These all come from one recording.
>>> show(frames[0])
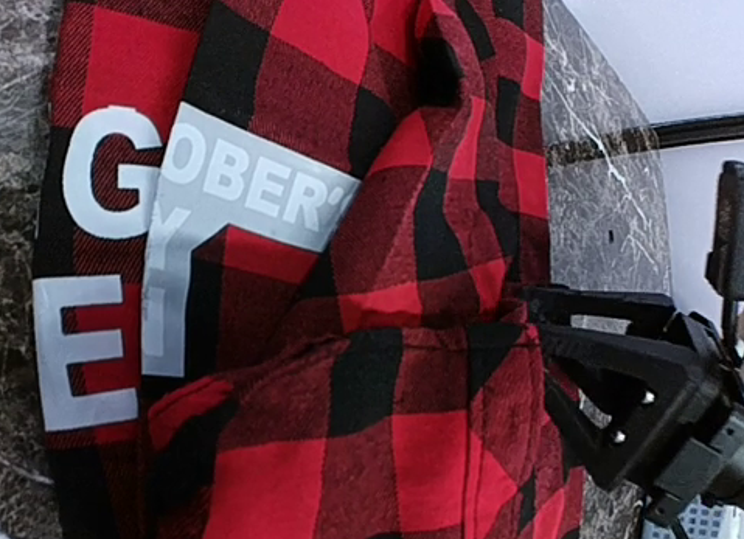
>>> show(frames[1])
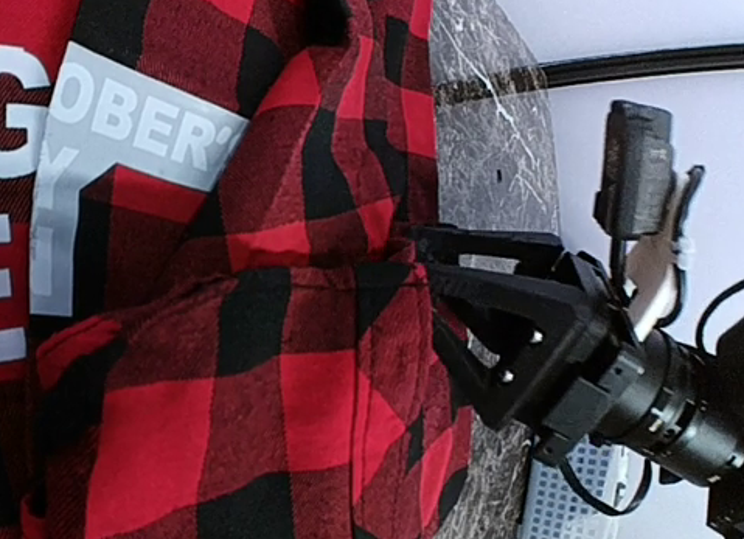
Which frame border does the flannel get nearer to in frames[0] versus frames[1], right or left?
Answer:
right
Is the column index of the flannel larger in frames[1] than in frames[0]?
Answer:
no
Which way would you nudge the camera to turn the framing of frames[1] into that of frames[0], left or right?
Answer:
left
